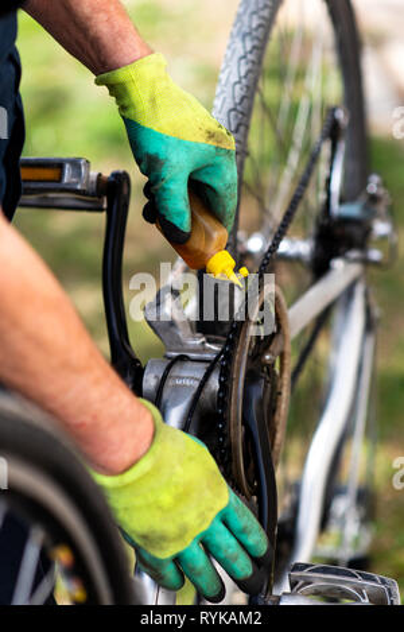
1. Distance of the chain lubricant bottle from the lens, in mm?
1172 mm
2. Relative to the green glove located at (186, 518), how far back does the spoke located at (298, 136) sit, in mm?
709 mm
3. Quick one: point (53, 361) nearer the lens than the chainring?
Yes
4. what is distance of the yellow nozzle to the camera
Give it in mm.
1168 mm
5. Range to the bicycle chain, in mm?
1161 mm
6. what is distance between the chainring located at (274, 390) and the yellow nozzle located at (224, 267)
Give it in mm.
138 mm
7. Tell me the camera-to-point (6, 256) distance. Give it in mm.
843 mm
